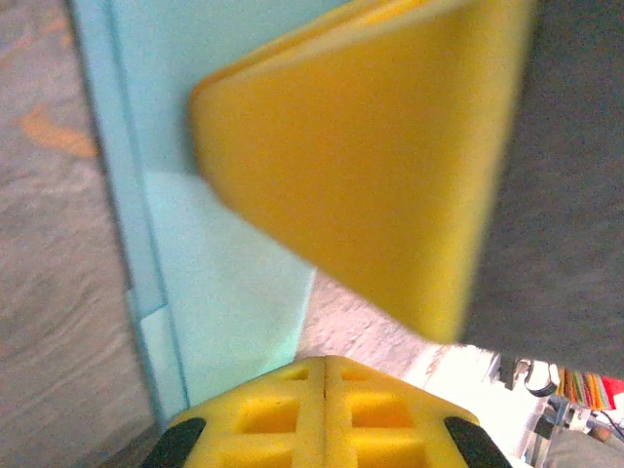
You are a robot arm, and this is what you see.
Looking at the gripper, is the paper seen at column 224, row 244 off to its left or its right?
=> left
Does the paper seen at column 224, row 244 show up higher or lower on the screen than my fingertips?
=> higher
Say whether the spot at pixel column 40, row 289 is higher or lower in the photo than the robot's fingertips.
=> higher
